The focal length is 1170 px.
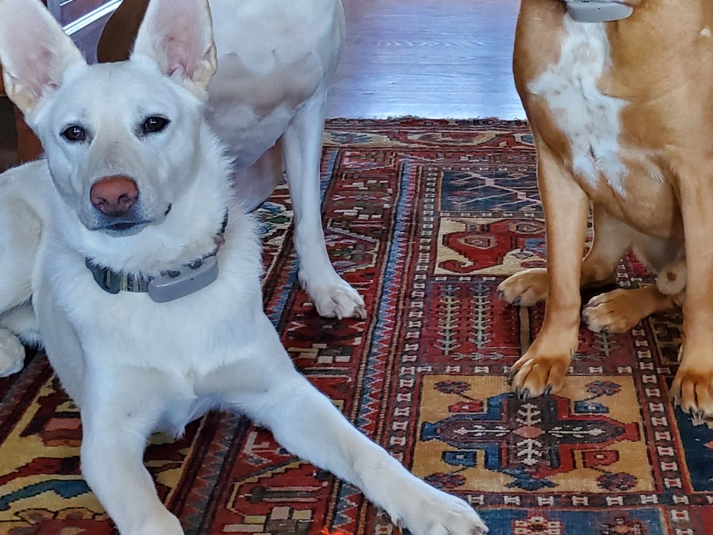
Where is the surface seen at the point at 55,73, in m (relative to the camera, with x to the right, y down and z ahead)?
(-0.42, -0.28, 1.74)

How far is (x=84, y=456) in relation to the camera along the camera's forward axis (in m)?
1.73

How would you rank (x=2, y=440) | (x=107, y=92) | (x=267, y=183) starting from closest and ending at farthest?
(x=107, y=92)
(x=2, y=440)
(x=267, y=183)

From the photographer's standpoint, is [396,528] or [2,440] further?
[2,440]

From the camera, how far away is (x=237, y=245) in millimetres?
1864

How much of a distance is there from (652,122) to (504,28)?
3382 mm

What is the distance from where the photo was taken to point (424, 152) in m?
3.45

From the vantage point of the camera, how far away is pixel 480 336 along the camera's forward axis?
231cm

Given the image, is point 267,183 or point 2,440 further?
point 267,183

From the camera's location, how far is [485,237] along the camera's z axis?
282cm

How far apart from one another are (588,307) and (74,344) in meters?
0.98

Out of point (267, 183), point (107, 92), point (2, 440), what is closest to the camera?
point (107, 92)

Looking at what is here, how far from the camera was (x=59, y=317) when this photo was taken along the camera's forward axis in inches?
74.1

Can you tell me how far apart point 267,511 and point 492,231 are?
48.7 inches

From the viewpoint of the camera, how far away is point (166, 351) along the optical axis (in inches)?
68.7

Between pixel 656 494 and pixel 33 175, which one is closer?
pixel 656 494

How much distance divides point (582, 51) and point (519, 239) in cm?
94

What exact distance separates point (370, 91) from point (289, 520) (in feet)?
8.57

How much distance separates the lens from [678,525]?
1.67 meters

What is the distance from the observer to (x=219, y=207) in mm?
1797

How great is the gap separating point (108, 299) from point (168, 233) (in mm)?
126

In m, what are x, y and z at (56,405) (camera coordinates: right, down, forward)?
(-0.49, 0.22, 2.11)

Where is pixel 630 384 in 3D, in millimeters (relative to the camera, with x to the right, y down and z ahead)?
(492, 212, 2089)
